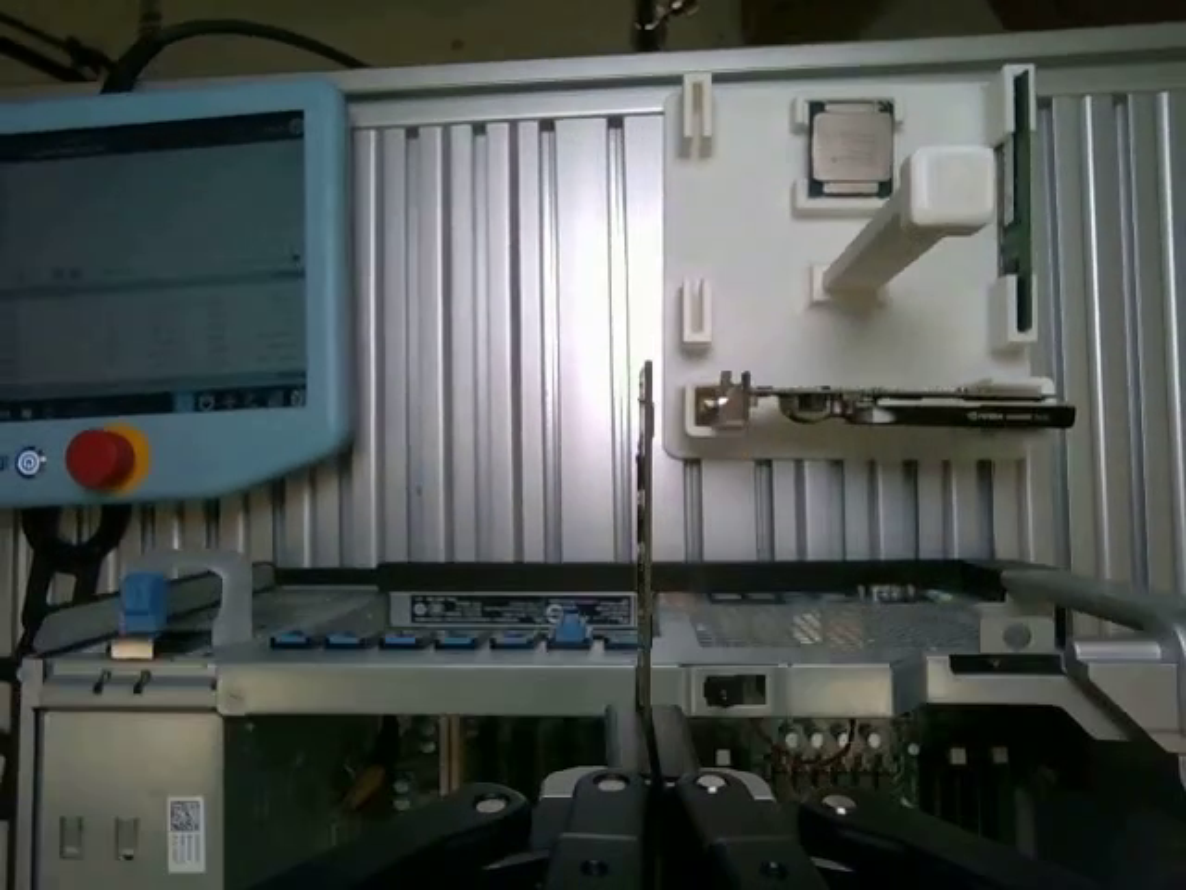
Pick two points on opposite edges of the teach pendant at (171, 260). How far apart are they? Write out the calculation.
Actual size ≈ 22.6 cm
Opposite edges: (168, 91), (177, 498)
Size in pixels = √((177 - 168)² + (498 - 91)²) = 407 px
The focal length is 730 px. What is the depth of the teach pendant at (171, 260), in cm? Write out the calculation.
Depth = focal length · actual size / size in pixels = 730 · 22.6 / 407 = 40.5 cm
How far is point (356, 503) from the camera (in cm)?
41.8
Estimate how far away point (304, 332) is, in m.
0.389
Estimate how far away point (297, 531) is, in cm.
42.0
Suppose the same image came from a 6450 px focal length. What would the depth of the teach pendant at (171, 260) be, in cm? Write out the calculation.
Depth = focal length · actual size / size in pixels = 6450 · 22.6 / 407 = 358.2 cm
